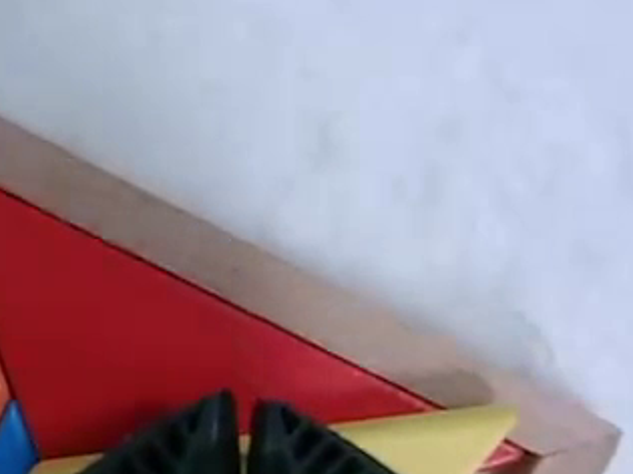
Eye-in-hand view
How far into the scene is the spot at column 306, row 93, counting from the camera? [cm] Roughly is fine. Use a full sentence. Relative to the camera, the spot at column 306, row 93 sits at a depth of 14 centimetres.
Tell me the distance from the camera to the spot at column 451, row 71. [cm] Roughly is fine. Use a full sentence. Measured from the camera, the spot at column 451, row 71 is 14 centimetres away.
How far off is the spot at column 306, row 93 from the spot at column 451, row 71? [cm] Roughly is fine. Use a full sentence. In the real scene, the spot at column 451, row 71 and the spot at column 306, row 93 are separated by 2 centimetres, point to point.
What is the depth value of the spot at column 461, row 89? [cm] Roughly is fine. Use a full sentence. The picture puts the spot at column 461, row 89 at a depth of 14 centimetres.
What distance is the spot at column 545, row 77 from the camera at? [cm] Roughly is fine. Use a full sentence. The scene depth at the spot at column 545, row 77 is 14 centimetres.
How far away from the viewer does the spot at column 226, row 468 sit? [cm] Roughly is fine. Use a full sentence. The range from the camera to the spot at column 226, row 468 is 12 centimetres.
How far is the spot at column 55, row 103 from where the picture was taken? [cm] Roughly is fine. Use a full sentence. In this image, the depth of the spot at column 55, row 103 is roughly 14 centimetres.
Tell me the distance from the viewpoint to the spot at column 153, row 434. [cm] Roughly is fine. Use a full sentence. From the lens, the spot at column 153, row 434 is about 11 centimetres away.
